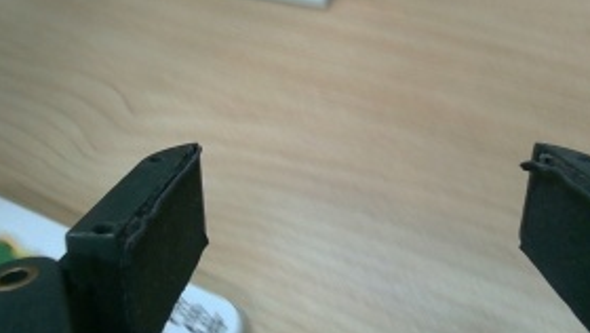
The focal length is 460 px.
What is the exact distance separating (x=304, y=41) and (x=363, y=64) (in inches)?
1.40

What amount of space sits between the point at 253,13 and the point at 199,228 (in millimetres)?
179

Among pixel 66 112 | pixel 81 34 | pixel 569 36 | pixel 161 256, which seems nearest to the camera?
pixel 161 256

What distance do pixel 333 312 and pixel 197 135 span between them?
103 millimetres

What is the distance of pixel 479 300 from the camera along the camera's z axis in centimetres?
14.9

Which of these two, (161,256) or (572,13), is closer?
(161,256)

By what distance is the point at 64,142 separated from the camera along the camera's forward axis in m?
0.232

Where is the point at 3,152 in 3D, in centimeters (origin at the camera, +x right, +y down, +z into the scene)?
(-14.6, -0.7, 23.8)

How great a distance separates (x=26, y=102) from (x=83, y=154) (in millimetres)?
61

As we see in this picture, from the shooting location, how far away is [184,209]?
9.0 cm

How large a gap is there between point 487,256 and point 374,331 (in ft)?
0.154

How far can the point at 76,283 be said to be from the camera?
2.75 inches

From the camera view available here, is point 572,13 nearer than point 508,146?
No

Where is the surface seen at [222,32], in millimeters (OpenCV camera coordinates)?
(-39, -73, 247)

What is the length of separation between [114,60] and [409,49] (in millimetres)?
160

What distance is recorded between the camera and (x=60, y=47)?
27.3 cm

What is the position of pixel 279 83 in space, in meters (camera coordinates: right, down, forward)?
(-0.007, -0.040, 0.218)

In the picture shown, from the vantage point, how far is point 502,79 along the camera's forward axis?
0.190m

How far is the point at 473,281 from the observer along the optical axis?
0.153m

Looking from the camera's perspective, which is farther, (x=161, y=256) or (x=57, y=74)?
(x=57, y=74)

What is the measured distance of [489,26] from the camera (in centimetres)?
20.6

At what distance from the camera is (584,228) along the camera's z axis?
7.6 cm

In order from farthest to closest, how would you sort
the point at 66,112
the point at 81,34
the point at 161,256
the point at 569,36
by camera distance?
the point at 81,34 > the point at 66,112 > the point at 569,36 > the point at 161,256
